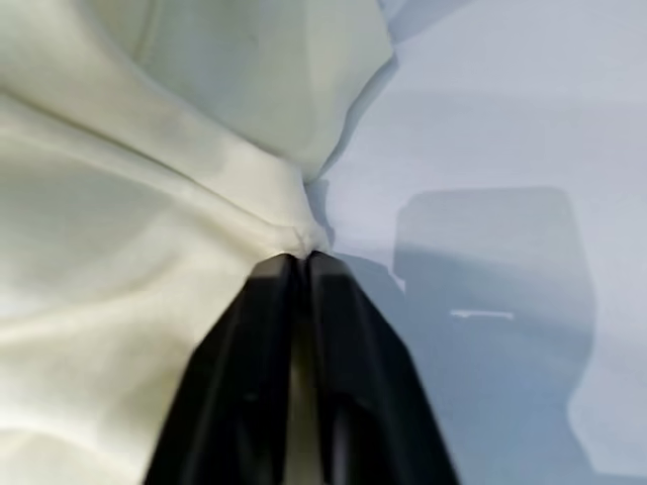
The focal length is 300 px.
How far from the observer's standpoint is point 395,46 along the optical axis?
4.59 inches

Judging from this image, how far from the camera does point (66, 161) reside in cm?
8.9

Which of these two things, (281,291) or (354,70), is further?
(354,70)

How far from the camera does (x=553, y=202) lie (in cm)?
9.1

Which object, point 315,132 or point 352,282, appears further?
point 315,132

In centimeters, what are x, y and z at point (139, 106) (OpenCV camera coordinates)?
(-5.2, -4.2, 8.7)

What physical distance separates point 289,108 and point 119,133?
0.052m

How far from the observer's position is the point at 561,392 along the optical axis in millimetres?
79

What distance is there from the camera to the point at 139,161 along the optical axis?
3.63 inches

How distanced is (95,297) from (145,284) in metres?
0.014

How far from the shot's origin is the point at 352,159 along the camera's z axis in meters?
0.108

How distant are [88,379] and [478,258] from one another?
0.118 meters

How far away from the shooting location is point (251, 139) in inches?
4.03

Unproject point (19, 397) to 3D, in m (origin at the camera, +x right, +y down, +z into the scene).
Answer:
(-0.085, 0.040, 0.084)

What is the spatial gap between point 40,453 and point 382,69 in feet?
0.544

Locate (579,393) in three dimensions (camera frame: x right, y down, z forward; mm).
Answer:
(66, 35, 78)

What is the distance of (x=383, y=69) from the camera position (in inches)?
4.49

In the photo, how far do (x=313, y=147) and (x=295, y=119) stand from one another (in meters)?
0.011

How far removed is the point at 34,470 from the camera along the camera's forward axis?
8.5cm

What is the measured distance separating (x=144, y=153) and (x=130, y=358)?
6.0cm
